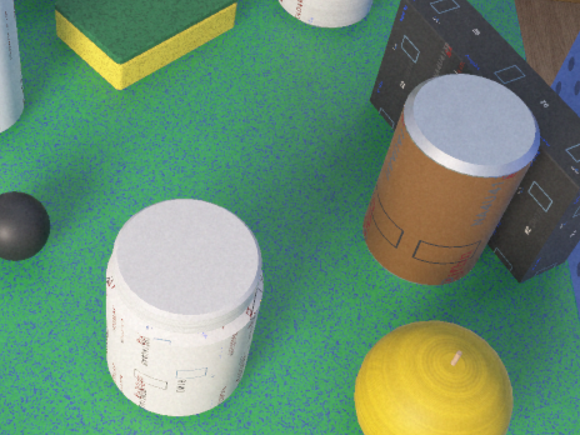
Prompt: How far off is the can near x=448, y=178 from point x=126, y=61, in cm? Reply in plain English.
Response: The Euclidean distance from point x=126, y=61 to the can near x=448, y=178 measures 23.9 cm.

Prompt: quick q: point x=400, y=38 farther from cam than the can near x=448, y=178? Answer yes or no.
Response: Yes

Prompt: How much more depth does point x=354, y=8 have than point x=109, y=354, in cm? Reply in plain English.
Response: The difference in camera distance, point x=354, y=8 minus point x=109, y=354, is 20.2 cm.

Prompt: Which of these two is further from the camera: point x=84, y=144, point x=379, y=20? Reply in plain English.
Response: When point x=84, y=144 and point x=379, y=20 are compared by camera distance, the farther is point x=379, y=20.

